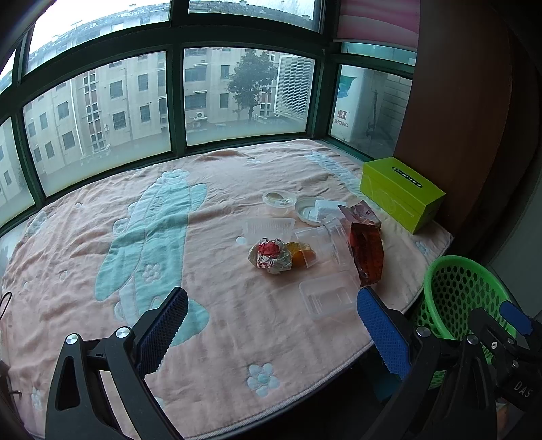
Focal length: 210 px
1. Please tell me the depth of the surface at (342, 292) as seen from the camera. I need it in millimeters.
300 mm
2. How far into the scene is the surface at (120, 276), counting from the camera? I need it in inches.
11.3 in
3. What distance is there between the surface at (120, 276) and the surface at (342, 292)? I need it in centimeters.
37.2 cm
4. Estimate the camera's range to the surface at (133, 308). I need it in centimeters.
24.9 cm
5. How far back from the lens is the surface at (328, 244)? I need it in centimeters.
37.9 cm
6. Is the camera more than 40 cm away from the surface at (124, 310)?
No
